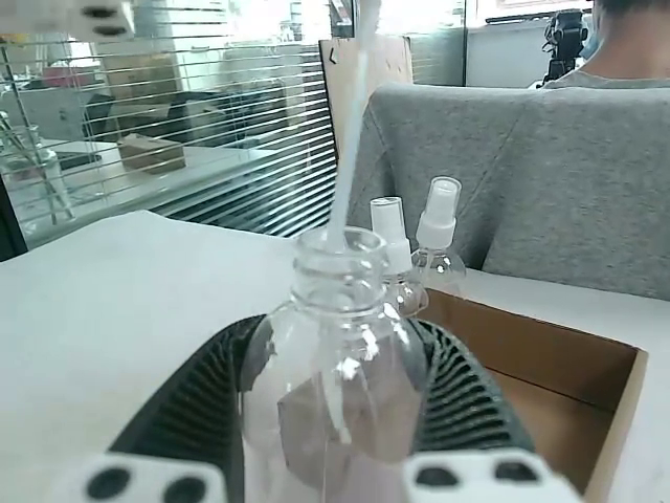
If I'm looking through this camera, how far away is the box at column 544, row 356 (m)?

Approximately 0.311 m

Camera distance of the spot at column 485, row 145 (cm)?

Approximately 44.3 cm

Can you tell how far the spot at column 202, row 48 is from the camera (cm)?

Approximately 102.4 cm

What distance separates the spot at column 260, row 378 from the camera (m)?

Approximately 0.107 m

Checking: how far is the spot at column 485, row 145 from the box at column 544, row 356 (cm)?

Approximately 21.4 cm

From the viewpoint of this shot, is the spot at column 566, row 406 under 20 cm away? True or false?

False

